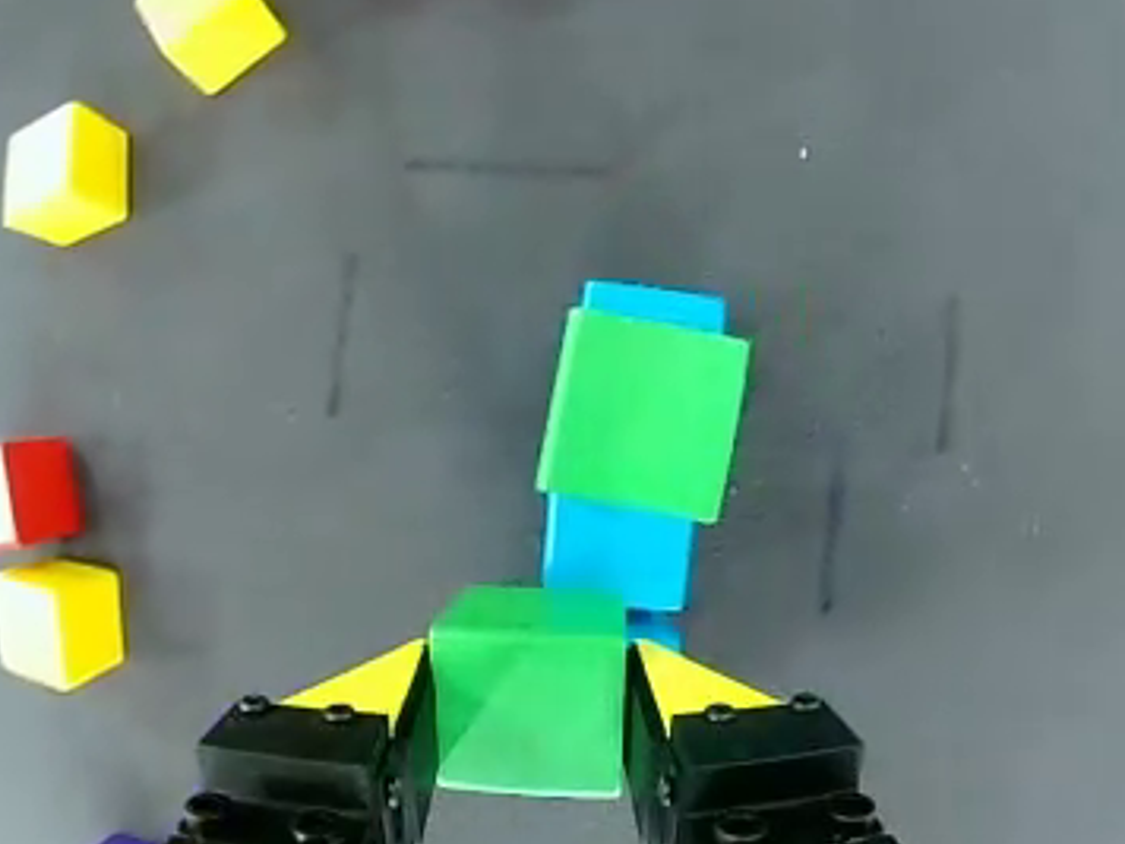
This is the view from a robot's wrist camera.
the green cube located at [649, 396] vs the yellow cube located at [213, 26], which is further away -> yellow cube
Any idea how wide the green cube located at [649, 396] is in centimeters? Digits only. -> 2.9
